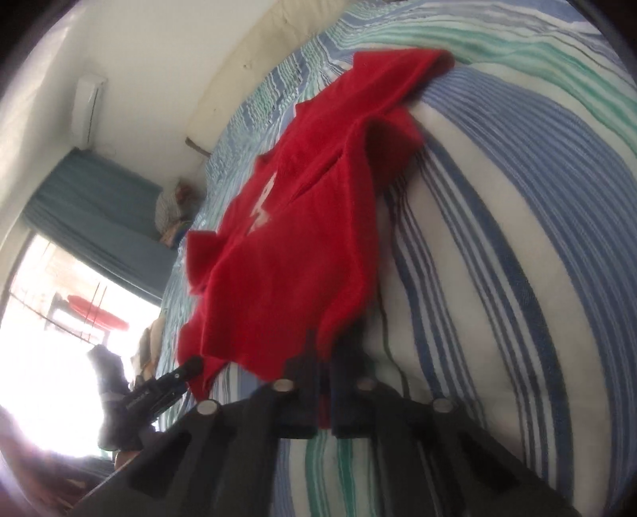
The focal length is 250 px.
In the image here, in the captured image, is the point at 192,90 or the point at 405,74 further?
the point at 192,90

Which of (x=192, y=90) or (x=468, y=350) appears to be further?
(x=192, y=90)

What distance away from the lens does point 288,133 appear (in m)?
0.347

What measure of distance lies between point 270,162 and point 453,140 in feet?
1.105

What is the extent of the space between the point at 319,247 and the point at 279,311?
43mm

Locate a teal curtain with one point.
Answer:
[91,214]

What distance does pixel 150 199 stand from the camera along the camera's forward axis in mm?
2090

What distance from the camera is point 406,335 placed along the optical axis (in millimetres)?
85

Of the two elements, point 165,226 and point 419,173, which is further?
point 165,226

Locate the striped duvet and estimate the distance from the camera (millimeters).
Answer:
(498, 238), 68 millimeters

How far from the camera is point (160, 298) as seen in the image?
1.802m

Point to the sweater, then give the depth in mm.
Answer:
(286, 258), 146 mm

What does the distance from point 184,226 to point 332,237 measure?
242.2 cm

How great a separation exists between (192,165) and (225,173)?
1.115 meters

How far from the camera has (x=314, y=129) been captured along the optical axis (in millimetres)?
193

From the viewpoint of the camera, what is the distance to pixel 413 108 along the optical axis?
134 millimetres

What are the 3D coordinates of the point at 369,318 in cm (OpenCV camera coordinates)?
(2.0, 1.8, 10.0)

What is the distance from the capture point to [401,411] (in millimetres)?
62

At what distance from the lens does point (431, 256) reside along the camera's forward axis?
8.8 centimetres

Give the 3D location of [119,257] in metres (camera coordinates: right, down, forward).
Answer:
(-1.762, -0.152, 1.625)
